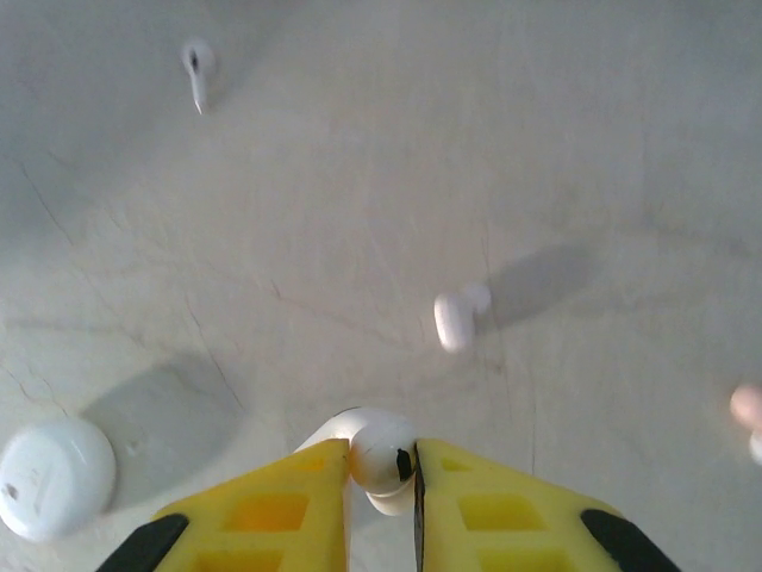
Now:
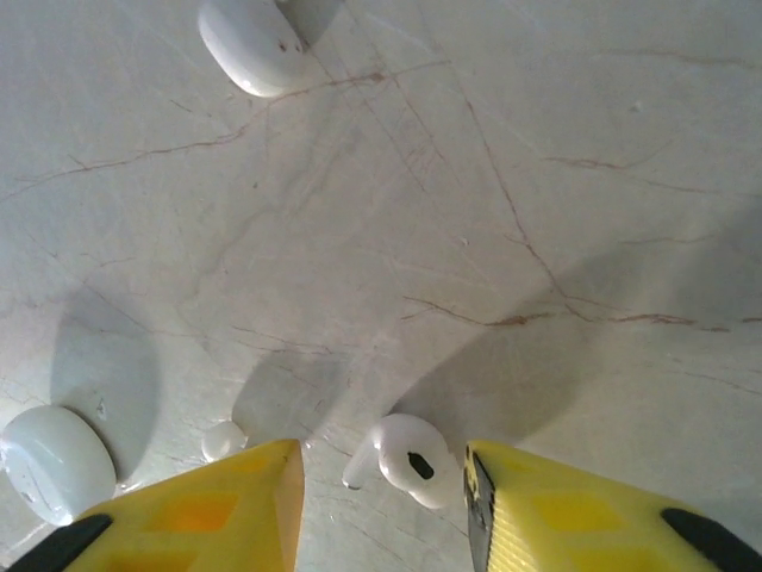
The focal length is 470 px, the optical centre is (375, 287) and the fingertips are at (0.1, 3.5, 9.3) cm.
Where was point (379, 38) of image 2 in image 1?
[506, 351]
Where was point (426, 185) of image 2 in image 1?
[496, 428]
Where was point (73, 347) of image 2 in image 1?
[152, 388]
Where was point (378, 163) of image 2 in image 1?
[477, 405]
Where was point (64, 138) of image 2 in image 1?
[277, 270]
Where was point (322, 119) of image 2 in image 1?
[459, 368]
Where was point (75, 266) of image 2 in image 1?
[212, 339]
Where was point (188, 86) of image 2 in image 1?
[390, 306]
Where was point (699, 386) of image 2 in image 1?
out of view
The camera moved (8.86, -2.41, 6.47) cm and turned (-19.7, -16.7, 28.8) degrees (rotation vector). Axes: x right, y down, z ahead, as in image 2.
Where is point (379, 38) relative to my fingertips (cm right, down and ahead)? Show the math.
Same point in image 1: (506, 351)
Lens distortion: small
Corrected for the turn = (506, 351) rotated by (19.7, 16.7, -28.8) degrees = (650, 66)
Parallax in x = 650 - 379 = 271 px
Pixels from centre = 650 - 375 = 275 px
Depth = (focal length · move right - pixels from centre · move ahead) / parallax = (470 · 8.86 - 275 · 6.47) / 271 = (4164.2 - 1779.25) / 271 = 2384.95 / 271 = 8.8 cm
Right of the camera = (x - centre x) · depth / focal length = (379 - 375) · 8.8 / 470 = 0.1 cm
Down from the camera = (y - centre y) · depth / focal length = (38 - 287) · 8.8 / 470 = -4.7 cm
From the fingertips = (right, down, depth) - fingertips = (0.1, -4.7, 8.8) - (0.1, 3.5, 9.3) = (0.0, -8.2, -0.5) cm
If I closed now, would that point be between the fingertips? no
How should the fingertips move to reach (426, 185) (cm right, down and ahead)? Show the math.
Same point in image 1: (496, 428)
Lens distortion: small
Corrected for the turn = (496, 428) rotated by (19.7, 16.7, -28.8) degrees = (670, 154)
Parallax in x = 670 - 426 = 244 px
Pixels from centre = 670 - 375 = 295 px
Depth = (focal length · move right - pixels from centre · move ahead) / parallax = (470 · 8.86 - 295 · 6.47) / 244 = (4164.2 - 1908.65) / 244 = 2255.55 / 244 = 9.2 cm
Right of the camera = (x - centre x) · depth / focal length = (426 - 375) · 9.2 / 470 = 1.0 cm
Down from the camera = (y - centre y) · depth / focal length = (185 - 287) · 9.2 / 470 = -2.0 cm
From the fingertips = (right, down, depth) - fingertips = (1.0, -2.0, 9.2) - (0.1, 3.5, 9.3) = (0.9, -5.5, -0.1) cm
If I closed now, would that point be between the fingertips? no
